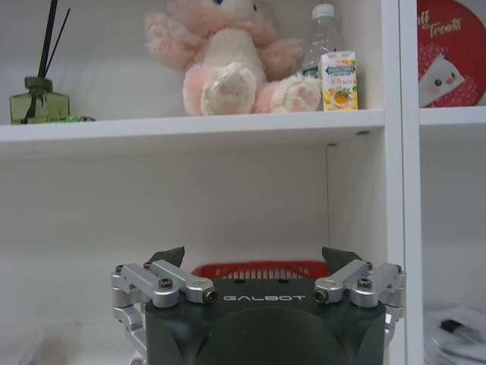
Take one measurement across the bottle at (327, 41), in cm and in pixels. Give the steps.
True size ≈ 4.3 cm
Edge pixels: (312, 39), (342, 44)
Apparent size = √((342 − 312)² + (44 − 39)²) = 30 px
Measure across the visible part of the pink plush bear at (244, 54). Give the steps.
True size ≈ 20.9 cm
Edge pixels: (157, 58), (302, 53)
Apparent size = √((302 − 157)² + (58 − 53)²) = 145 px
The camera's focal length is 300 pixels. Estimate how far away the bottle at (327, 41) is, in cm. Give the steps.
Distance = focal length × true size / apparent size = 300 × 4.3 / 30 = 43.0 cm
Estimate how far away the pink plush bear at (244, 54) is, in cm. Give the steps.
Distance = focal length × true size / apparent size = 300 × 20.9 / 145 = 43.2 cm
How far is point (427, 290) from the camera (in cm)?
54.7
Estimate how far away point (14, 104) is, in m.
0.501
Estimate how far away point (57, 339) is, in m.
0.496
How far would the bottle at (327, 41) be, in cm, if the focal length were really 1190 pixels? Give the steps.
Distance = focal length × true size / apparent size = 1190 × 4.3 / 30 = 170.6 cm
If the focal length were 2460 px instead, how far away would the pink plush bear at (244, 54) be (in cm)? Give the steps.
Distance = focal length × true size / apparent size = 2460 × 20.9 / 145 = 354.6 cm
